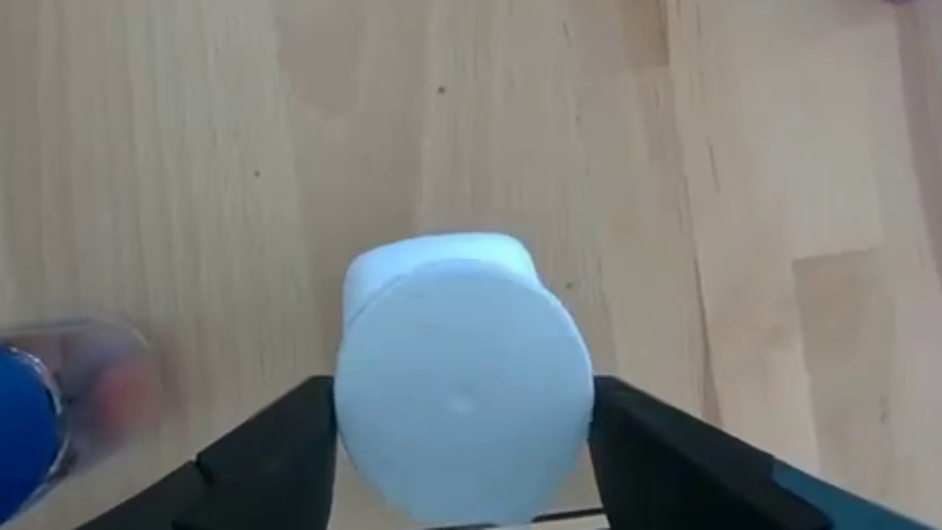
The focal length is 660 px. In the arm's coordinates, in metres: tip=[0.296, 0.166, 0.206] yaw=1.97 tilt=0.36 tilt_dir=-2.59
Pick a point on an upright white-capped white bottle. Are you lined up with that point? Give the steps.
Upright white-capped white bottle: pixel (461, 396)
Where the gripper would land: (472, 401)
Gap right in the picture ≈ -0.002 m
Gap up in the picture ≈ 0.003 m
Picture right, in the arm's axes = (cos(yaw), sin(yaw)) = (cos(1.97), sin(1.97)) = (-0.389, 0.921)
Picture up, in the arm's axes = (-sin(yaw), cos(yaw)) = (-0.921, -0.389)
Move = gap right × picture right + gap up × picture up = -0.002 × (-0.389, 0.921) + 0.003 × (-0.921, -0.389) = (-0.002, -0.003) m
New position = tip + move = (0.296, 0.166) + (-0.002, -0.003) = (0.294, 0.163) m
Length of the move = √((-0.002)² + (-0.003)²) = 0.004 m
Lined up (within 0.02 m)? 0.004 < 0.02, so yes
